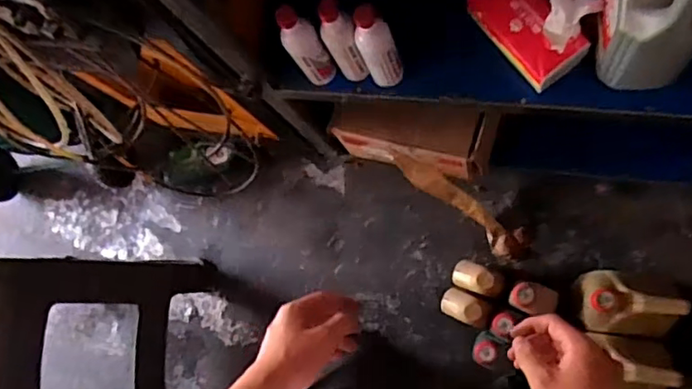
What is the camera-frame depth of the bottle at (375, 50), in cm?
85.4
